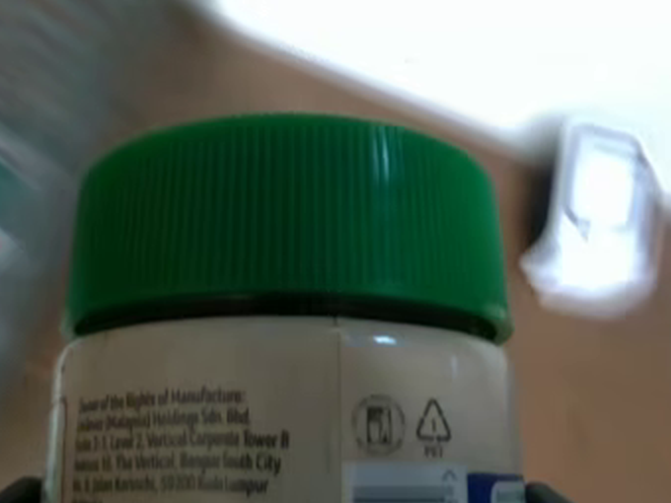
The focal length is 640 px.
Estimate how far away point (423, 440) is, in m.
0.07
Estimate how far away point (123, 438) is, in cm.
7.4
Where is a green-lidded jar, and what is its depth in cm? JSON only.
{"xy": [285, 476], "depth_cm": 6.8}
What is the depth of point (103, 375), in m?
0.08
